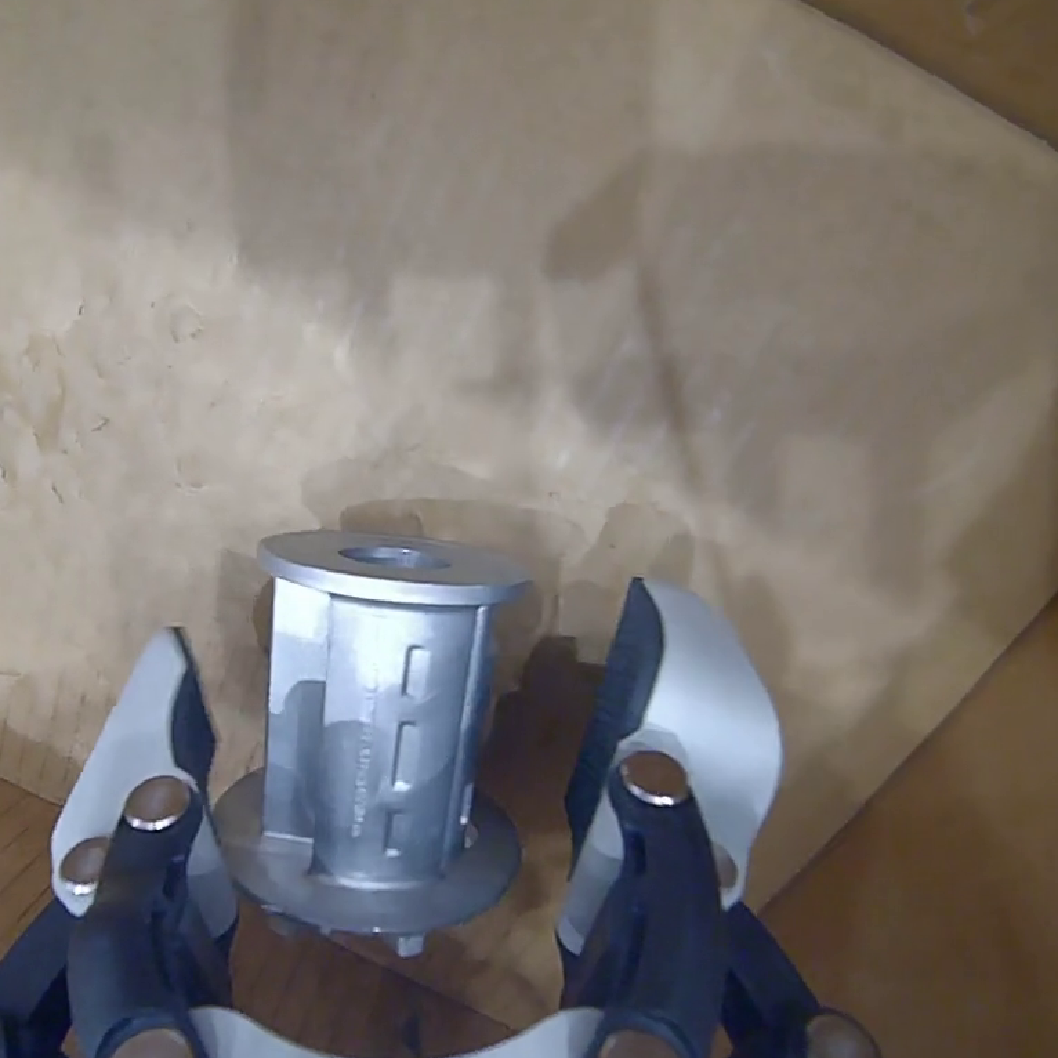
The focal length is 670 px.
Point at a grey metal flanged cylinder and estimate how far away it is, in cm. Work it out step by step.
Location: (379, 724)
Edges: (361, 933), (398, 538)
Apparent span = √((398 - 361)² + (933 - 538)²) = 397 px
Real span ≈ 6.0 cm
Distance = focal length · real span / apparent span = 670 · 6.0 / 397 = 10.1 cm
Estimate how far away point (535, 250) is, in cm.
11.1
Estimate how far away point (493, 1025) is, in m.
0.179
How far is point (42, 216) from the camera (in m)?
0.124
